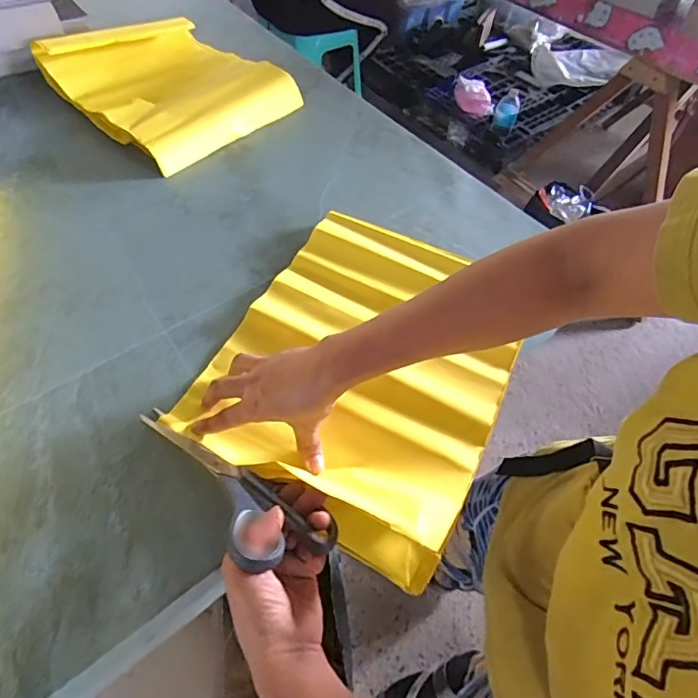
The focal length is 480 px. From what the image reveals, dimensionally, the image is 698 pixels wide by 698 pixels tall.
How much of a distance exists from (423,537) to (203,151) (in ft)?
1.963

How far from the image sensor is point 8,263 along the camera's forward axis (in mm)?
550

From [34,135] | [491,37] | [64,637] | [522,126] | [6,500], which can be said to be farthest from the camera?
[491,37]

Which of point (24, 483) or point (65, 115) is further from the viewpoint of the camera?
point (65, 115)

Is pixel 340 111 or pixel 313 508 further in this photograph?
pixel 340 111

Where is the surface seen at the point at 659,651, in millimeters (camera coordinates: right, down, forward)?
(148, 142, 243)

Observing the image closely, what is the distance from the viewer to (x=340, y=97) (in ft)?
2.647

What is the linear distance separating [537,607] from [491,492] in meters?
0.222

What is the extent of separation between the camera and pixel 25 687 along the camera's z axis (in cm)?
35.6

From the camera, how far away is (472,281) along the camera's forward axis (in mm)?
344

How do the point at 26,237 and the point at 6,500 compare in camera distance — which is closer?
the point at 6,500

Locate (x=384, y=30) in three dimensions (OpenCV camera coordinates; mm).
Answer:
(127, -1145, 1586)

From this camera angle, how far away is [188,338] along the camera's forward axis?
509 mm

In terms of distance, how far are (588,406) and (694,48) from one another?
38.89 inches

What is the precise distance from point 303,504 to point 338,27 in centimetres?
168.0

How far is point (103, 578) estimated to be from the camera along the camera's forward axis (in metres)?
0.388

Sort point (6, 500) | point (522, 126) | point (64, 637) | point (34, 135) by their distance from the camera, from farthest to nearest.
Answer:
point (522, 126) → point (34, 135) → point (6, 500) → point (64, 637)

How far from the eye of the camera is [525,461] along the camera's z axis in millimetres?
577

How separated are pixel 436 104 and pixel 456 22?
2.346 ft

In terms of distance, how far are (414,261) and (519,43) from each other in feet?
7.393

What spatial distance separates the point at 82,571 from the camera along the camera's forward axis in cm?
39.1

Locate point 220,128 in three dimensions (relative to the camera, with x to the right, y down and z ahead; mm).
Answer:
(-195, -337, 690)

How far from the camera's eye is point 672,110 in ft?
5.478
